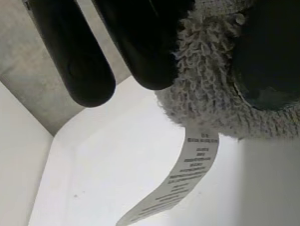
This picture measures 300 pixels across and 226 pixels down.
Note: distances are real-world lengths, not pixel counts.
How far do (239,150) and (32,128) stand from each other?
1.516 ft

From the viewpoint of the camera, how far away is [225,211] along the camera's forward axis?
0.923ft

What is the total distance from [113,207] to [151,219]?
6.9 centimetres

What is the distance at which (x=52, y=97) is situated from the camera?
2.456ft

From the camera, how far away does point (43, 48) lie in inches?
28.12

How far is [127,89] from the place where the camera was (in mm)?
688

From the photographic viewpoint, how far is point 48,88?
0.74 m

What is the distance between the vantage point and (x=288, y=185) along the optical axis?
25.9 centimetres

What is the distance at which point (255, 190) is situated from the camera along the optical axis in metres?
0.28

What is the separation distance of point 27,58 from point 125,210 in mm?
432

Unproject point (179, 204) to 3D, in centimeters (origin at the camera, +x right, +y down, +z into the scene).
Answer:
(2.5, 7.5, 32.5)

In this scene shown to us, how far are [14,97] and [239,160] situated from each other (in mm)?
513

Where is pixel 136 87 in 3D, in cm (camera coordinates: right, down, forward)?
(-2.2, -4.3, 66.6)

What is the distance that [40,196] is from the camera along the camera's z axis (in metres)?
0.56

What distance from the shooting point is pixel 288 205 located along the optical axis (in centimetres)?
24.5

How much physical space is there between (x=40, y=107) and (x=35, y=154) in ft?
0.43

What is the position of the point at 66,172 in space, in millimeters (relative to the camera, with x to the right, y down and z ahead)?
(-112, 81, 559)
